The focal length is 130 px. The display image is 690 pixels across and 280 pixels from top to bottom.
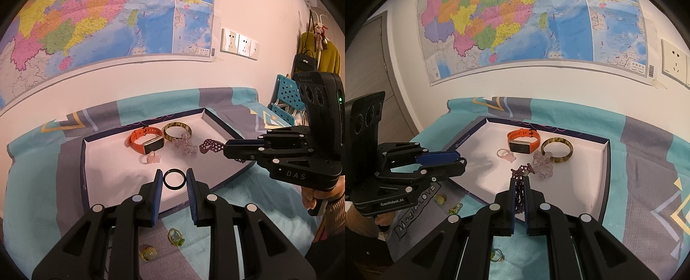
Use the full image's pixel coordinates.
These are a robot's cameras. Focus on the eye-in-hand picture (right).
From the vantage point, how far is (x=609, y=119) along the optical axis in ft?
0.829

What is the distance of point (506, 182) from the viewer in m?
0.211

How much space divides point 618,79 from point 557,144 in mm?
211

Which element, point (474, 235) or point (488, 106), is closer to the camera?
point (474, 235)

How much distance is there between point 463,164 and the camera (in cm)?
14.4

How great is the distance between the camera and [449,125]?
1.375 feet

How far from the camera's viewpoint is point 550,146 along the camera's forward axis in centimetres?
25.8

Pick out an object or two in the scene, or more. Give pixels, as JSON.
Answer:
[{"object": "purple beaded bracelet", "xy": [521, 172]}]

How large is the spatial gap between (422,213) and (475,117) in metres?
0.352

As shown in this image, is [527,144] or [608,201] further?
[527,144]

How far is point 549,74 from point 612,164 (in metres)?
0.251

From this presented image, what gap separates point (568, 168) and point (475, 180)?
0.164m

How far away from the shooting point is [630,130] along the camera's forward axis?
230mm

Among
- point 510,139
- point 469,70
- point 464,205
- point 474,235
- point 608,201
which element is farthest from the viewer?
point 469,70

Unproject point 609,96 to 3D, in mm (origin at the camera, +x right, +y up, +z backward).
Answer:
(212, 123, -237)

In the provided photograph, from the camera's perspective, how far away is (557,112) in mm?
321

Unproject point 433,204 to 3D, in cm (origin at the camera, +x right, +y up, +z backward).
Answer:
(-15.9, -10.2, -19.4)

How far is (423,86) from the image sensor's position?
24.51 inches
